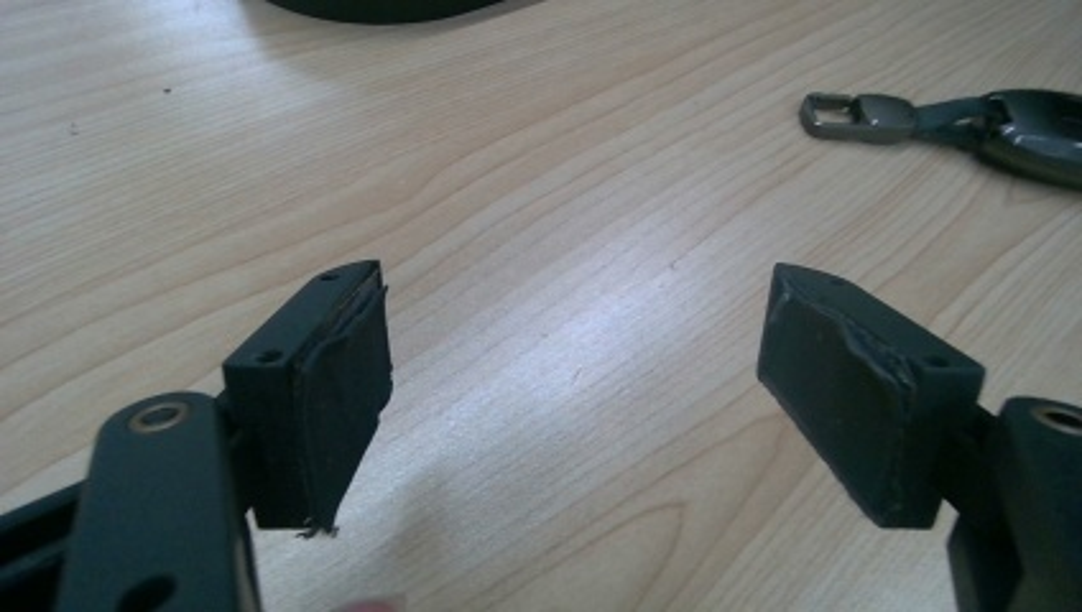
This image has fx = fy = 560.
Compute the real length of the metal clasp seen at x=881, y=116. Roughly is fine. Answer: Roughly 4 centimetres
